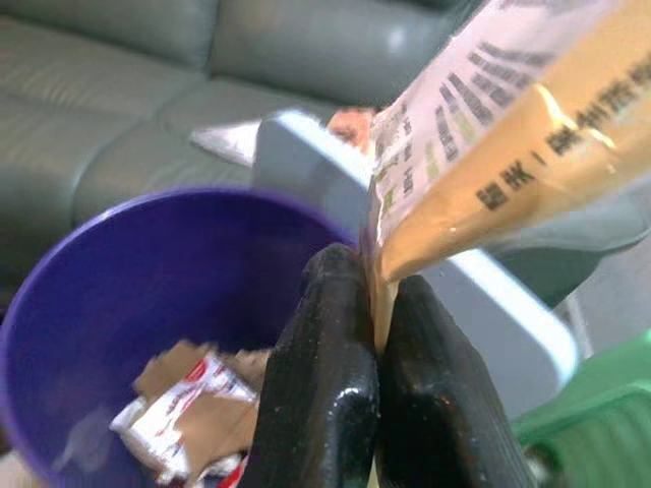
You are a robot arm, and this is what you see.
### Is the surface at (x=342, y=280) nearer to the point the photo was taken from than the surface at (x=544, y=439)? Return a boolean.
true

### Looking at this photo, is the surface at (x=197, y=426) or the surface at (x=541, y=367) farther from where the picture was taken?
the surface at (x=197, y=426)

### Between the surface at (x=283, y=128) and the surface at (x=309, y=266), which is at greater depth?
the surface at (x=283, y=128)

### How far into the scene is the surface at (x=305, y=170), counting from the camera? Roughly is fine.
0.42 m

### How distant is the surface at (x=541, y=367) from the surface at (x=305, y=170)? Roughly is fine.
0.27 m

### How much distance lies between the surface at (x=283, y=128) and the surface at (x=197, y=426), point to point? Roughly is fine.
0.33 m

